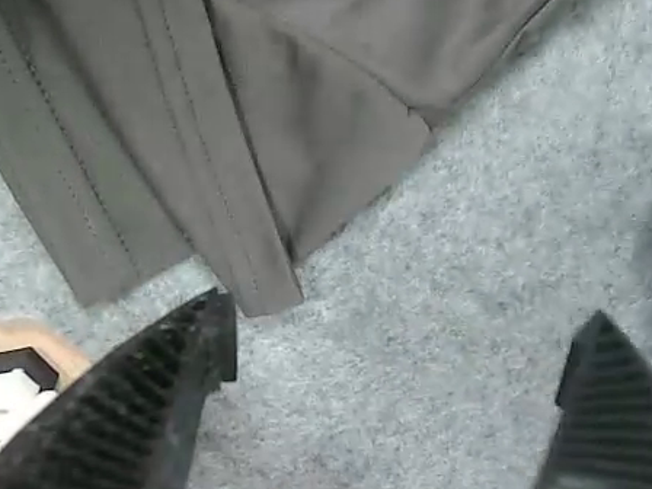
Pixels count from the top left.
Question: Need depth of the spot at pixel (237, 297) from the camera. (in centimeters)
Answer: 20.3 cm.

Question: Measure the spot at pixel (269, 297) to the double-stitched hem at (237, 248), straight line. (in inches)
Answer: 0.8 in.

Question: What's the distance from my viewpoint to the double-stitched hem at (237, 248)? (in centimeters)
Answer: 19.9 cm.

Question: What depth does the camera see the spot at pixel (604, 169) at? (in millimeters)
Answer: 221 mm.

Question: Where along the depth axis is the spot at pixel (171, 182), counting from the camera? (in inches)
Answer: 7.5 in.

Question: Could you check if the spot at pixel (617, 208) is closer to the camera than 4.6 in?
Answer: Nope.

